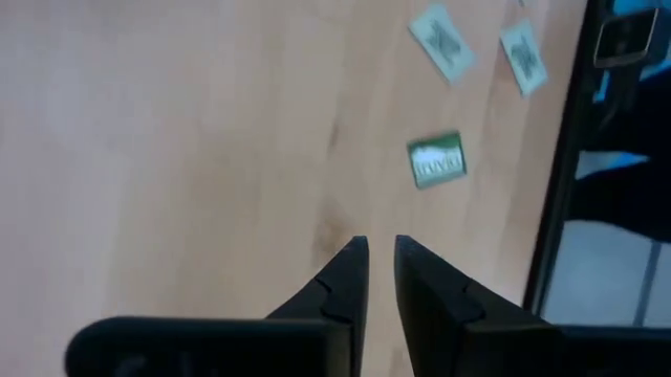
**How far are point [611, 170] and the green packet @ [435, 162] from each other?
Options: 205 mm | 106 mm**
205 mm

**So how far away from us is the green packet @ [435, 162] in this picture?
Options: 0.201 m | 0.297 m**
0.297 m

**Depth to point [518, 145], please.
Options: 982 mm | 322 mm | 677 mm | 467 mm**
322 mm

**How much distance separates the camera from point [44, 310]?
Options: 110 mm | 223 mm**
223 mm

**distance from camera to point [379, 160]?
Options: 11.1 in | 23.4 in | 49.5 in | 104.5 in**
11.1 in

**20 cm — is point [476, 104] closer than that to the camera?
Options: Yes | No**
No

